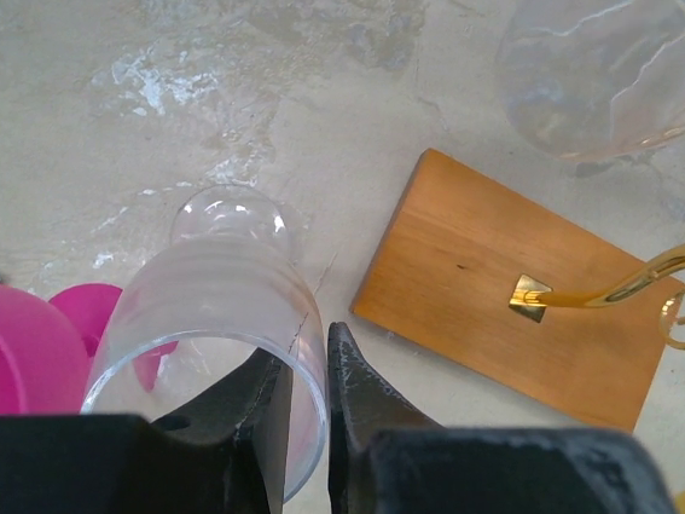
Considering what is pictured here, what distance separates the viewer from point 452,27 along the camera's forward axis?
0.34m

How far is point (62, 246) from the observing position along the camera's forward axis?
28.9 centimetres

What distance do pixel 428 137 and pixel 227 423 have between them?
0.29m

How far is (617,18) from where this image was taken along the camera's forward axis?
360mm

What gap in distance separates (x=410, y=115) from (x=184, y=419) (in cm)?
29.2

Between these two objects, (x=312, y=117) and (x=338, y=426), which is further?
(x=312, y=117)

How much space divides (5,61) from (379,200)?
25.5 centimetres

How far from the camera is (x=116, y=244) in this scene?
0.29m

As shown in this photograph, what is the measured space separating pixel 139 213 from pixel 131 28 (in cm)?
12.2

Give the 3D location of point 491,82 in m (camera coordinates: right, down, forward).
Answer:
(0.108, -0.127, 0.340)

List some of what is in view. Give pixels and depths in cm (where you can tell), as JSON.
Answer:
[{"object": "clear wine glass", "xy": [218, 310]}, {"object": "pink cup", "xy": [6, 352], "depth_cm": 13.2}]

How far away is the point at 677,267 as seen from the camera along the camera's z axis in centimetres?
21.1

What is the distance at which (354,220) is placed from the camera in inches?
12.54

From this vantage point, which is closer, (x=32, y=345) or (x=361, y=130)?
(x=32, y=345)

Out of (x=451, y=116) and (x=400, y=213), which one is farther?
(x=451, y=116)

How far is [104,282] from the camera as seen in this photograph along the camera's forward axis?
29.2 centimetres

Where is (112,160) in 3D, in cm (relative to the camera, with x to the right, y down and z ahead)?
(-14.7, -6.2, 29.6)

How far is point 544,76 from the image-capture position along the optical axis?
34.7 cm
